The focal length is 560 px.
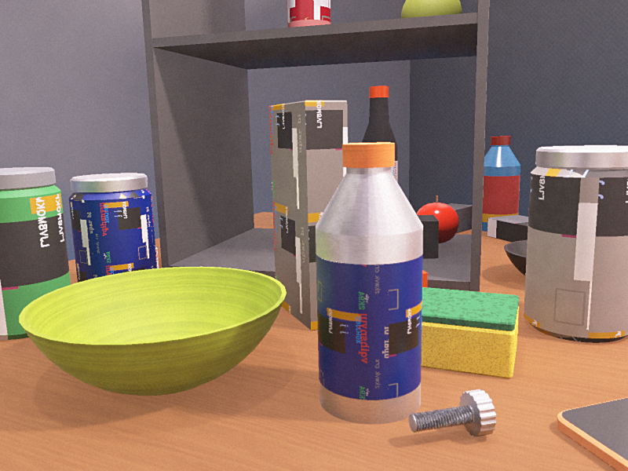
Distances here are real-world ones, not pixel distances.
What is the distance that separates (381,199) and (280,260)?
234mm

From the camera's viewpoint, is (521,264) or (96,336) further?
(521,264)

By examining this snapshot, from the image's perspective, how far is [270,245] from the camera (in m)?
0.782

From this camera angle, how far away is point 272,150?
0.521m

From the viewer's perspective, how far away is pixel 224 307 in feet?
1.501

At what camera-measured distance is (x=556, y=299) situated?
434 millimetres

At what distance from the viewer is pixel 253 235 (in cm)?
86.1

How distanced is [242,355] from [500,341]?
170 mm

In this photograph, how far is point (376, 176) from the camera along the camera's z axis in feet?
1.027

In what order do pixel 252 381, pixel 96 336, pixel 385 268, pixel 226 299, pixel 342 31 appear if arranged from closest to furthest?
pixel 385 268 → pixel 252 381 → pixel 96 336 → pixel 226 299 → pixel 342 31

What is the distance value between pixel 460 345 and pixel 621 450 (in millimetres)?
121

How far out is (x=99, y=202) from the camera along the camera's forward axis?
54.3 centimetres

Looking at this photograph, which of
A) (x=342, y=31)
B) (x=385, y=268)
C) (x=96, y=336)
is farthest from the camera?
(x=342, y=31)

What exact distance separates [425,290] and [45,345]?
27.3 centimetres

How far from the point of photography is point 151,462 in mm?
289

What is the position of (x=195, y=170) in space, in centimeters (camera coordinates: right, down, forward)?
(-15.5, -8.4, 72.9)

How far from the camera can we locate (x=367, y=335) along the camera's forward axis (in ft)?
1.022

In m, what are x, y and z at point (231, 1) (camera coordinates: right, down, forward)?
(-0.120, -0.342, 0.817)

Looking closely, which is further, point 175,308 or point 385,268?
point 175,308

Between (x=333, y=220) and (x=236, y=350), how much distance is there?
0.104 meters

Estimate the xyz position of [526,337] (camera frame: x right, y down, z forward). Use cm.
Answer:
(16.9, 8.2, 44.6)

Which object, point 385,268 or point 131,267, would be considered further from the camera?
point 131,267

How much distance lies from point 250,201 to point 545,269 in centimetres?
55.1
